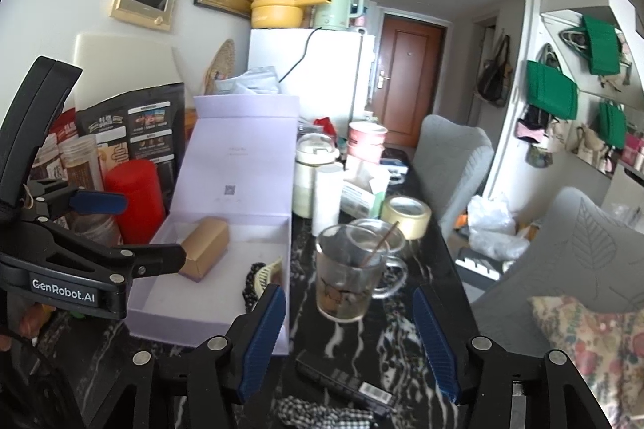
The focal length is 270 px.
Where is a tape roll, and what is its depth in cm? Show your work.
Location: (407, 216)
Endpoints: (382, 210), (427, 225)
Size in the image = sqrt((427 - 382)^2 + (225 - 210)^2) = 47 px
Physical size: about 9.8 cm
Depth = focal length * physical size / size in the image = 270 * 9.8 / 47 = 56.3 cm
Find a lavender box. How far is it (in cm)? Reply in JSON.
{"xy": [200, 327], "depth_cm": 25.2}
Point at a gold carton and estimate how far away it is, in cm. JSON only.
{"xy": [205, 248], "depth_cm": 35.3}
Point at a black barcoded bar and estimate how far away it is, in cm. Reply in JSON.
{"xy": [347, 384], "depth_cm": 24.4}
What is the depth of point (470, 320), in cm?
36.9
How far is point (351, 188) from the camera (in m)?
0.557
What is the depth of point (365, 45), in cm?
92.1
